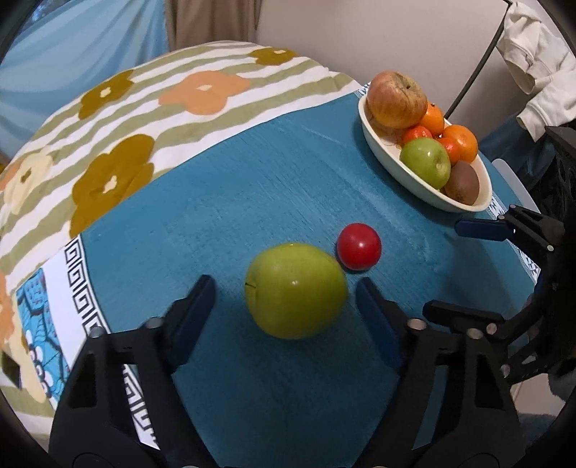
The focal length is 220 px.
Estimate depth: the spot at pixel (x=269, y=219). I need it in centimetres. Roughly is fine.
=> The spot at pixel (x=269, y=219) sits 16 cm from the camera.
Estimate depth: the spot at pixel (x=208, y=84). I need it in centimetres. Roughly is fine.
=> The spot at pixel (x=208, y=84) sits 58 cm from the camera.
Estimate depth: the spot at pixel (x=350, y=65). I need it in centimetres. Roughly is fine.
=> The spot at pixel (x=350, y=65) sits 78 cm from the camera.
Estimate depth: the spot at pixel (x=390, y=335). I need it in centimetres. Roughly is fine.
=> The spot at pixel (x=390, y=335) sits 7 cm from the camera.
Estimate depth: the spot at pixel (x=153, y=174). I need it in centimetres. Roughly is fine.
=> The spot at pixel (x=153, y=174) sits 37 cm from the camera.
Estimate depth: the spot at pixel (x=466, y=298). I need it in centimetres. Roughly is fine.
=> The spot at pixel (x=466, y=298) sits 15 cm from the camera.
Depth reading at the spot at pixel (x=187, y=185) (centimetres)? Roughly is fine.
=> The z-distance from the camera to the spot at pixel (x=187, y=185) is 17 cm.
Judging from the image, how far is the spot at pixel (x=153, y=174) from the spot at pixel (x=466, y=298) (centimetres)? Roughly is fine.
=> Taking depth into account, the spot at pixel (x=153, y=174) and the spot at pixel (x=466, y=298) are 51 cm apart.
